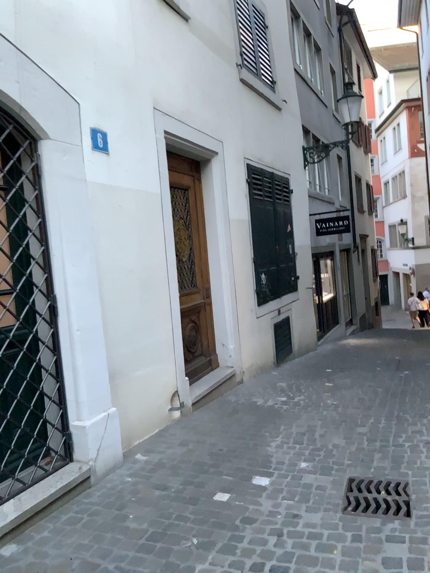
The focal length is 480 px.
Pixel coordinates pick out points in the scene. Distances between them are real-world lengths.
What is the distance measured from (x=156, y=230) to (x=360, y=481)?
258 cm

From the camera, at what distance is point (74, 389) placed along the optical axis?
3.20 metres

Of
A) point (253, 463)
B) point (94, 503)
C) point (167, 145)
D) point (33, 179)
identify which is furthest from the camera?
point (167, 145)

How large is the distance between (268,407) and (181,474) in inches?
64.8

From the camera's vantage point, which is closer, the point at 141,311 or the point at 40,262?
the point at 40,262

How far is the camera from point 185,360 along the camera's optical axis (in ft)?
15.9

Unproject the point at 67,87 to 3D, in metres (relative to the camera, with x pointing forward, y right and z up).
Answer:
(3.20, -0.98, 1.29)

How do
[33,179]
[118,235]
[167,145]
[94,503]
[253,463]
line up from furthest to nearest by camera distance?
[167,145]
[118,235]
[253,463]
[33,179]
[94,503]

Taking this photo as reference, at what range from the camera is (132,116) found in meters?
3.93

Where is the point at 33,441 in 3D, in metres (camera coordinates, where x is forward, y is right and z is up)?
(2.95, -1.11, -0.99)

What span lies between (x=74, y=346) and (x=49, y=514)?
3.30ft

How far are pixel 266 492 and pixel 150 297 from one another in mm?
1879

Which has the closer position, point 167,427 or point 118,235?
point 118,235

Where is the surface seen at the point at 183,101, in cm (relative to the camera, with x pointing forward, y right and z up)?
(478, -30, 179)

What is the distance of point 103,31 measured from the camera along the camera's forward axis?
3572 mm

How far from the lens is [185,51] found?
191 inches

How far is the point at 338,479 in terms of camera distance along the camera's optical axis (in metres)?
3.10

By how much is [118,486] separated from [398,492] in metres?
1.75

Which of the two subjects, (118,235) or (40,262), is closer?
(40,262)

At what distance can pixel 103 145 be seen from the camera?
11.7ft

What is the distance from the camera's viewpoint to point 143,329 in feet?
13.1

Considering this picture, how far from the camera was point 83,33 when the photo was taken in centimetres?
336

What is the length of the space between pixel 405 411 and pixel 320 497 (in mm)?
1710
